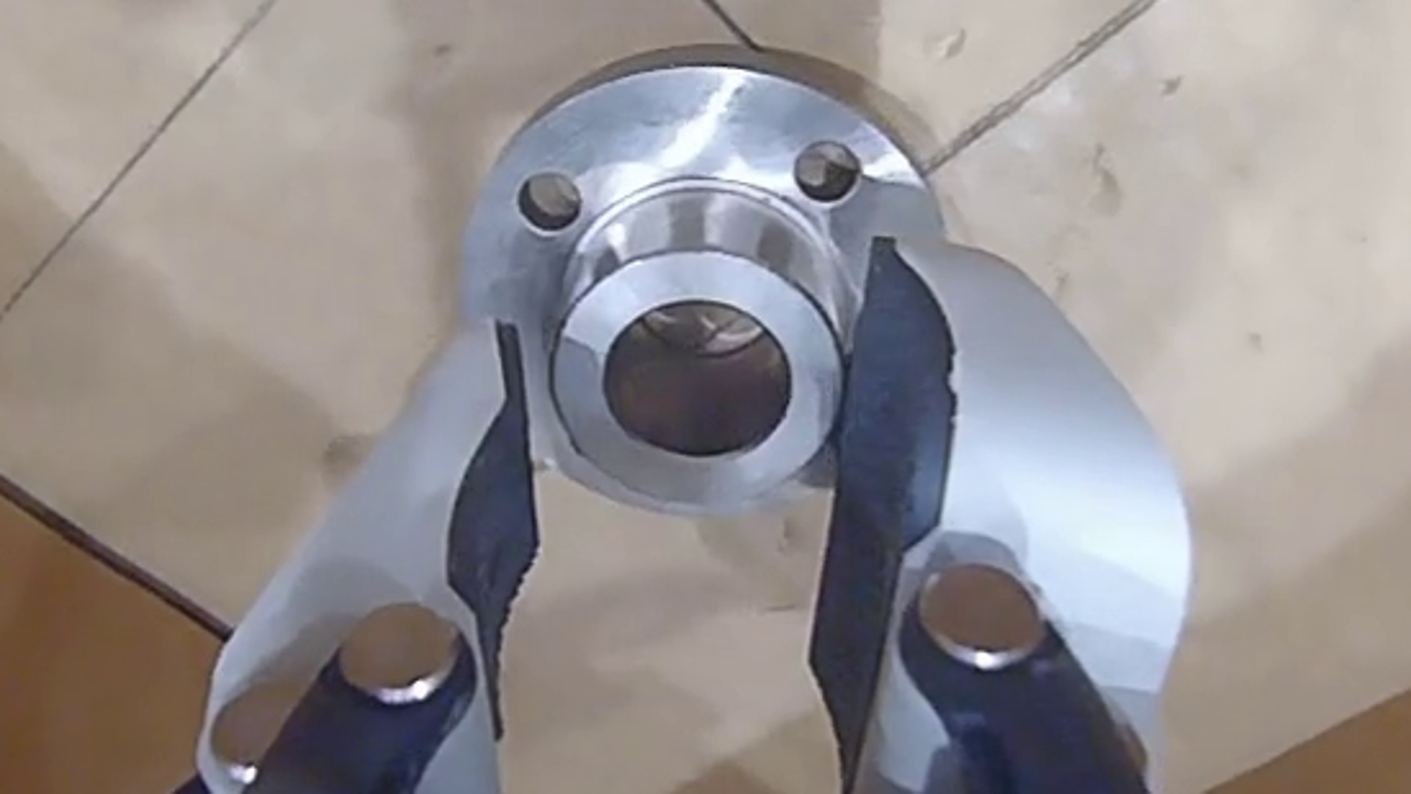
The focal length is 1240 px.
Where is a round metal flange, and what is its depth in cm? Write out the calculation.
Location: (674, 232)
Endpoints: (579, 479), (786, 56)
Span in the image = sqrt((786 - 579)**2 + (479 - 56)**2) = 471 px
True span ~ 5.0 cm
Depth = focal length * true span / span in the image = 1240 * 5.0 / 471 = 13.2 cm
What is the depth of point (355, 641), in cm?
8.9
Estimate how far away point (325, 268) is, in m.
0.144
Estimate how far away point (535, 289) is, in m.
0.136
